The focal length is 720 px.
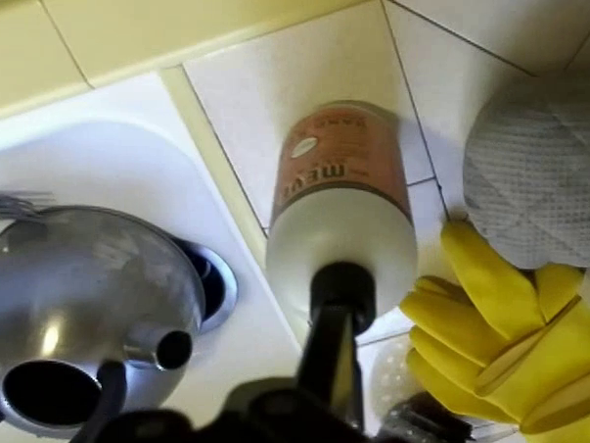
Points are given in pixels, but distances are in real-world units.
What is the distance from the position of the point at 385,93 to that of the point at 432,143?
0.133 ft

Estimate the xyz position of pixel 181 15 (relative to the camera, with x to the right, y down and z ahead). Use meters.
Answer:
(-0.054, -0.100, 0.369)

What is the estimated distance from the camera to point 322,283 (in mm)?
292

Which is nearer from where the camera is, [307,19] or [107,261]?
[307,19]

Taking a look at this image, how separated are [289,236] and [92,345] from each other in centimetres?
31.4

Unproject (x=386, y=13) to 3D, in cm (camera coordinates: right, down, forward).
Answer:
(4.7, -10.6, 36.9)

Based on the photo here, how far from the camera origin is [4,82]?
39.0 cm

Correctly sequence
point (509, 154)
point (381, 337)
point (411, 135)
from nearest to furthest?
point (509, 154)
point (411, 135)
point (381, 337)

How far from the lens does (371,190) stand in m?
0.309

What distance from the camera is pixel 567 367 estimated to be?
43.4 centimetres

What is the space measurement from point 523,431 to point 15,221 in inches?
17.58

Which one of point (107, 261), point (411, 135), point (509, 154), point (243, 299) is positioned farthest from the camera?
point (243, 299)

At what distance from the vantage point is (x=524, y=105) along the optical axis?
350mm

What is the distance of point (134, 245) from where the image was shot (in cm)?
61.9

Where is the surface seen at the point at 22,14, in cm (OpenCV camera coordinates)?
(-12.7, -9.8, 37.1)

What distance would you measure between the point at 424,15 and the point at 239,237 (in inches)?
7.05

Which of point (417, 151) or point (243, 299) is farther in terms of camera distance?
point (243, 299)

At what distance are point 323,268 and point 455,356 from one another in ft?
0.577

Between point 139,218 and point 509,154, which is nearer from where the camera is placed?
point 509,154

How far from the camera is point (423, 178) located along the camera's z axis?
1.367ft

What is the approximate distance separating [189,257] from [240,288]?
0.054m

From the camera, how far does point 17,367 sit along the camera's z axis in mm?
578

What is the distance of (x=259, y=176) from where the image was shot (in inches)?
16.68
